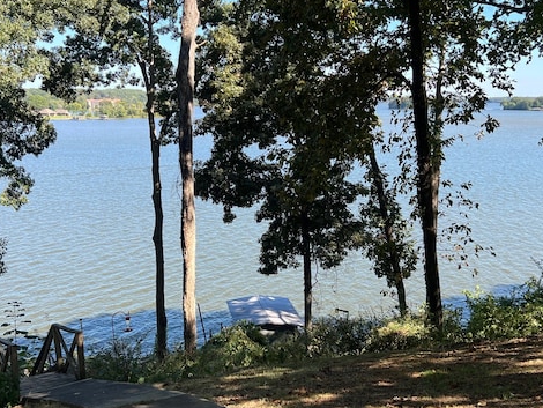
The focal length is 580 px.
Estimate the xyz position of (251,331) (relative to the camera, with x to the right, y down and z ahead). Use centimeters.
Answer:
(-62, 388, 1753)

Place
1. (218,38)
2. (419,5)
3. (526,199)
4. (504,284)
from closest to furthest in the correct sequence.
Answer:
(419,5), (218,38), (504,284), (526,199)

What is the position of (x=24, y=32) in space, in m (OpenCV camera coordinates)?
(-8.49, -5.87, 20.12)

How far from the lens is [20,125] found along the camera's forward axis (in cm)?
2359

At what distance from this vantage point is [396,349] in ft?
31.4

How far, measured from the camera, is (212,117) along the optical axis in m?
21.2

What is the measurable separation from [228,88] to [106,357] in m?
10.7

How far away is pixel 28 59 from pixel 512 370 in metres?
19.4

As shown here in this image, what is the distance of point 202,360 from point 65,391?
127 inches

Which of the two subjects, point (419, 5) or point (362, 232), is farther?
point (362, 232)

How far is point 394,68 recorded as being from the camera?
10.5 meters

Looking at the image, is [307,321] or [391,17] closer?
[391,17]

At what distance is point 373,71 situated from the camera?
10420 millimetres

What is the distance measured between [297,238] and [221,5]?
349 inches

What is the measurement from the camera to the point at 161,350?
52.7ft

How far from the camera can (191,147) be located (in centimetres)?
1616

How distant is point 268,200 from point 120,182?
151 feet

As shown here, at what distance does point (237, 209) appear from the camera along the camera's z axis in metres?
46.8

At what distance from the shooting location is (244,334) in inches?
616

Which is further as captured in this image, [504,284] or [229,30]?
[504,284]

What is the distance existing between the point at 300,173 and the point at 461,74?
3.65m

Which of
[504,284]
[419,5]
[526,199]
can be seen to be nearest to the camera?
[419,5]

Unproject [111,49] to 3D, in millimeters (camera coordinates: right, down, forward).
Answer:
(-5843, -5643, 21339)
